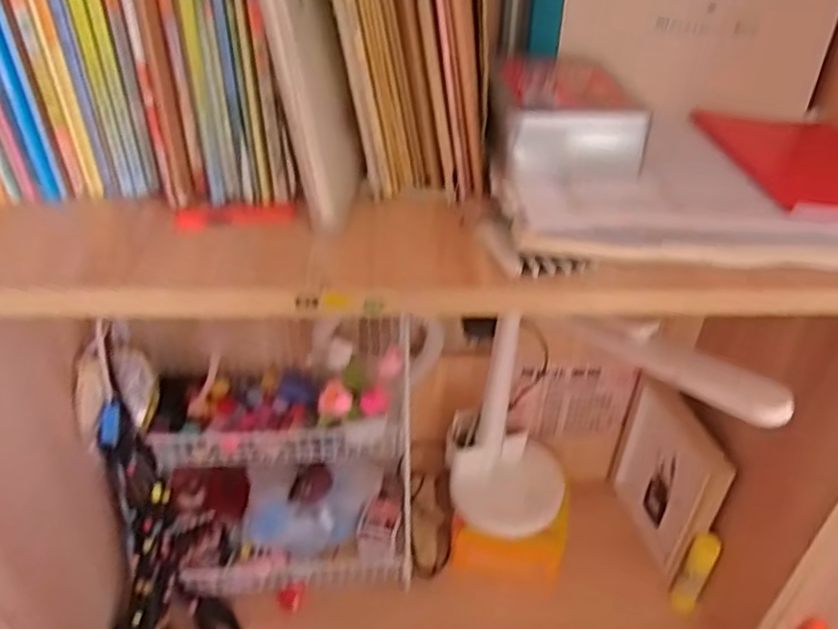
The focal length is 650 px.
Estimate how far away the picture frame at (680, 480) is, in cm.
81.9
